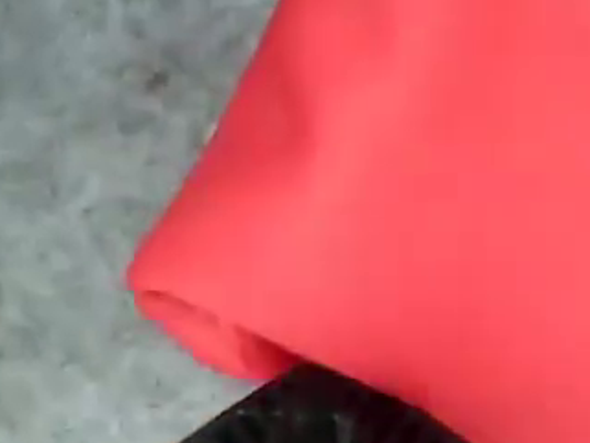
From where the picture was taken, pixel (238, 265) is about 4.9 inches away.
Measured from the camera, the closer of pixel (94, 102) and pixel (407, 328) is pixel (407, 328).
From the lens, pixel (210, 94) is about 5.7 inches away.
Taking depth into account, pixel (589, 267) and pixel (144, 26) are 3.2 inches apart.
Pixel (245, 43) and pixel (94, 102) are 1.1 inches apart.
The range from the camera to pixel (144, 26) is 5.6 inches.
